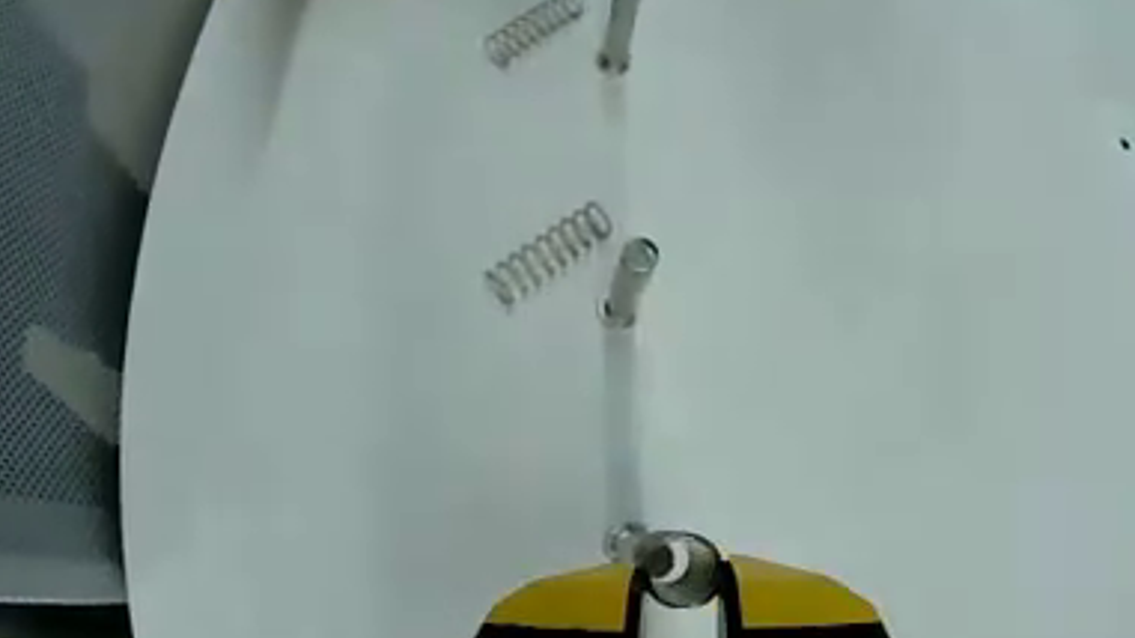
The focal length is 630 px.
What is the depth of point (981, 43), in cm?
34.9
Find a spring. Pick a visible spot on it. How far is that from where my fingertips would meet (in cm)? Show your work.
Where the fingertips would meet: at (679, 579), depth ≈ 12.5 cm
Spring: at (585, 228), depth ≈ 25.2 cm
Forward = object depth − fingertip depth = 25.2 − 12.5 = 12.7 cm
Right of the fingertips ≈ -3.4 cm
Down from the fingertips ≈ -8.7 cm
Straight-line distance = √(forward² + right² + down²) = √(12.7² + (-3.4)² + (-8.7)²) = 15.8 cm
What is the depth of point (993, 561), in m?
0.237
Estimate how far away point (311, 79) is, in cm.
25.1
